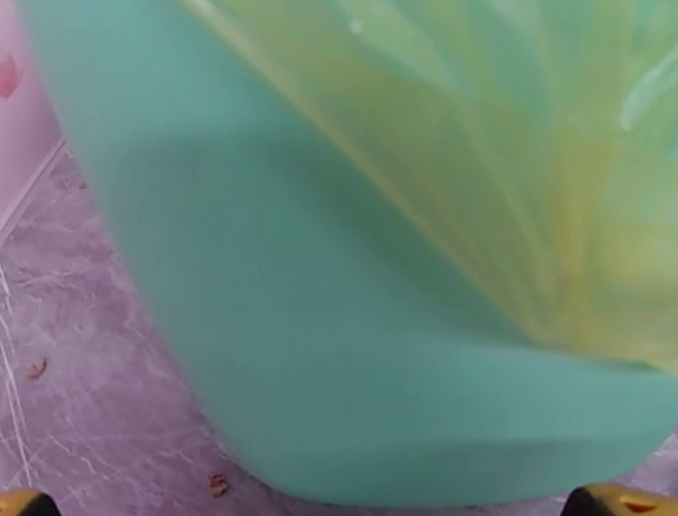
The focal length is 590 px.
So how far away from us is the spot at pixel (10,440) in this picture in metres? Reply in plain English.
0.209 m or so.

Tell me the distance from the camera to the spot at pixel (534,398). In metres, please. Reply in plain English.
0.119 m or so.

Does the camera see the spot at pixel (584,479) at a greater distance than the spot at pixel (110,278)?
no

